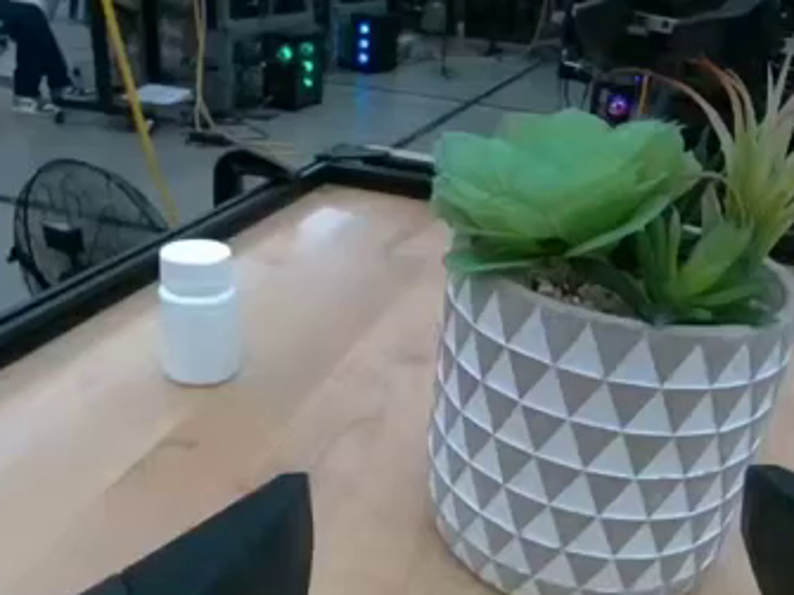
(1) Measure longest side of the bottle at x=200, y=316. In mm, please. Just the number.
Solution: 76
(2) For my lab report, what is the width of the bottle at x=200, y=316, in mm? Just the number.
Solution: 37
